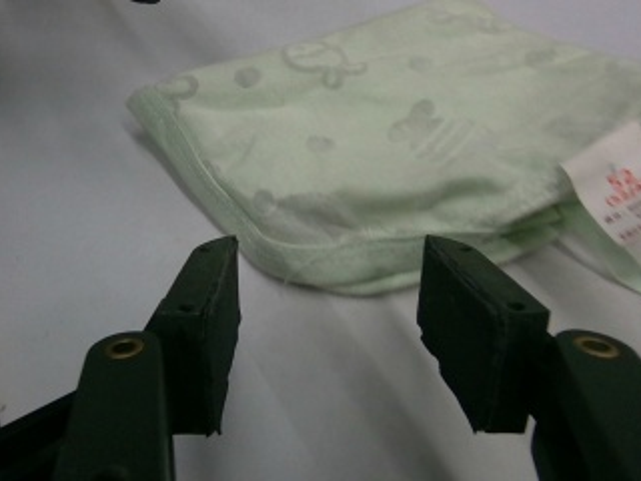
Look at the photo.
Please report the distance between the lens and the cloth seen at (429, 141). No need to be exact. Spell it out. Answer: one hundred forty-two millimetres
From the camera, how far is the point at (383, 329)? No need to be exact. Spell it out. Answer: one hundred twenty-two millimetres
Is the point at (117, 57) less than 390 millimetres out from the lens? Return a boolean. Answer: true
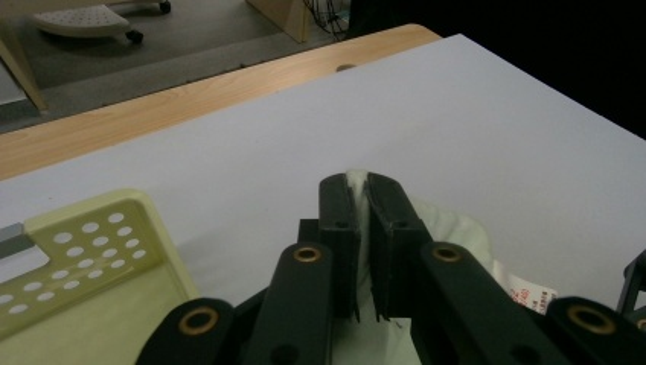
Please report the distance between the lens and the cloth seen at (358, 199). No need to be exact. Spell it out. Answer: ninety-seven millimetres
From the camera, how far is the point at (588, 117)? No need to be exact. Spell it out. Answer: four hundred eighty-two millimetres
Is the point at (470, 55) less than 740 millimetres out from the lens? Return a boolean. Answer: true
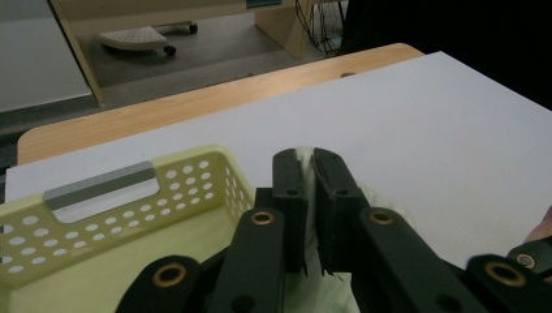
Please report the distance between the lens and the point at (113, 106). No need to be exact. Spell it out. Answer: one thousand three hundred eighteen millimetres
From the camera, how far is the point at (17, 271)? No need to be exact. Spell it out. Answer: two hundred thirty-one millimetres
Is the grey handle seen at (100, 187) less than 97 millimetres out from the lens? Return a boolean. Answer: false
